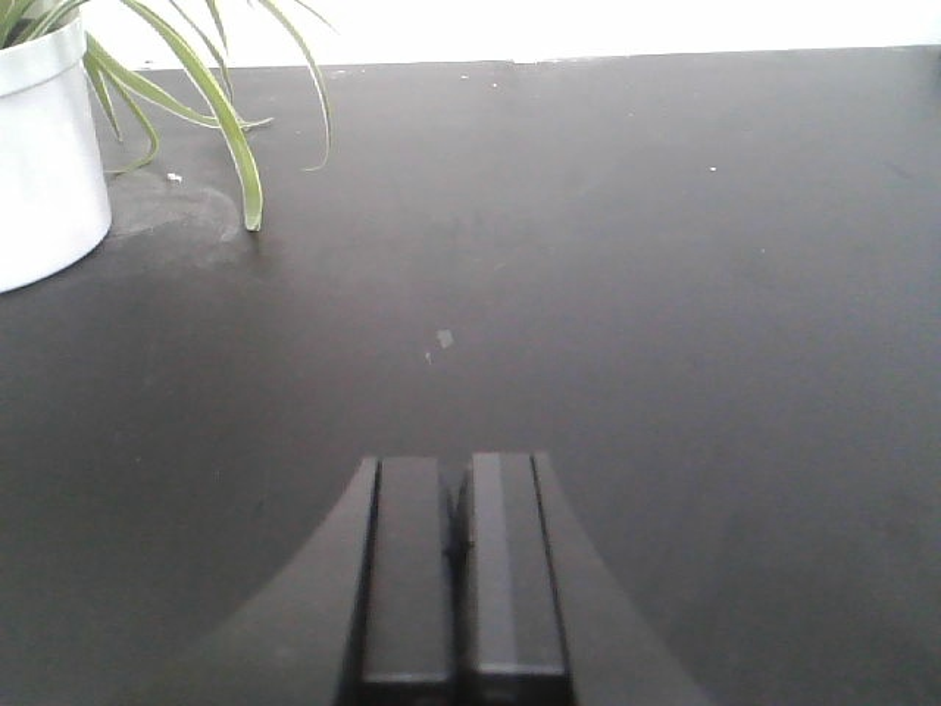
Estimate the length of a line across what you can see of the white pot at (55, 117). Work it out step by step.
Physical span ~ 13.4 cm
Edges: (55, 31), (55, 271)
Apparent span = 271 - 31 = 240 px
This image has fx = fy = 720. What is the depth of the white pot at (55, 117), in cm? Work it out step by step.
Depth = focal length * physical span / apparent span = 720 * 13.4 / 240 = 40.2 cm
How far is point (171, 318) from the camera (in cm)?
39.4
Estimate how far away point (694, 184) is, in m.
0.51
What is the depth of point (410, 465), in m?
0.11
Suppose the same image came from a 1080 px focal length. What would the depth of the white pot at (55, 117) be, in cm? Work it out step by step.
Depth = focal length * physical span / apparent span = 1080 * 13.4 / 240 = 60.3 cm
